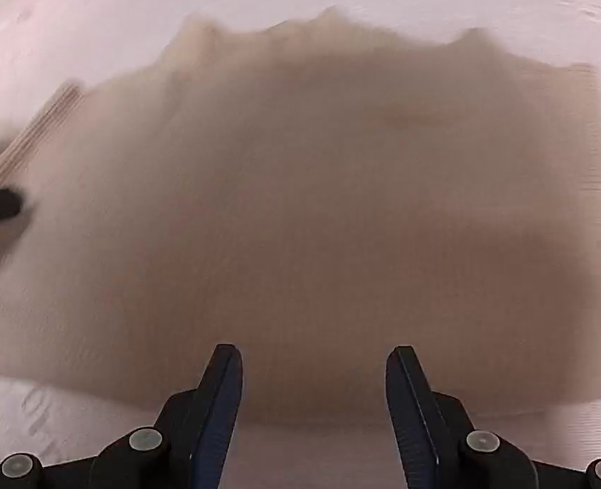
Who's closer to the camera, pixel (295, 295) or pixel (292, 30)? pixel (295, 295)
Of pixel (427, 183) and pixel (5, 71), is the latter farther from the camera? yes
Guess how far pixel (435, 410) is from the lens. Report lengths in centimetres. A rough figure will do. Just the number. 8
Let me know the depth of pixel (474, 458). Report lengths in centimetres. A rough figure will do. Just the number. 7
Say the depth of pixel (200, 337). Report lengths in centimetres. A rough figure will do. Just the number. 17
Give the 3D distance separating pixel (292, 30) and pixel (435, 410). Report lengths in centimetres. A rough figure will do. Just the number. 28
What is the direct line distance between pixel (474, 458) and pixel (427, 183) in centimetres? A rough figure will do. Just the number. 14
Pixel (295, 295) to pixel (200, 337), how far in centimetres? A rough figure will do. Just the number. 4
